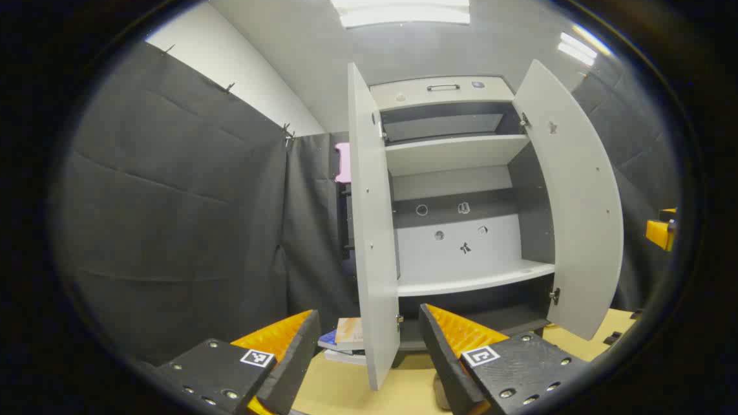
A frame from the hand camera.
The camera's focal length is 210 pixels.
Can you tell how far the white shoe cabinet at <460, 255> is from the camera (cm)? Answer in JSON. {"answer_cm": 70.5}
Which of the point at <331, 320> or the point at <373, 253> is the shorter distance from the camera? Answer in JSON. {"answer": "point at <373, 253>"}
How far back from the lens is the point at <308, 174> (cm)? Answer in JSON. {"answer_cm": 125.6}
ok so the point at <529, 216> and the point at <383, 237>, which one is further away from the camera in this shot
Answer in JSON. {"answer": "point at <529, 216>"}
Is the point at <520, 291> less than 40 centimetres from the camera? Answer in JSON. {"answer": false}
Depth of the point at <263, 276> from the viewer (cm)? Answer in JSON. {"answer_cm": 96.0}
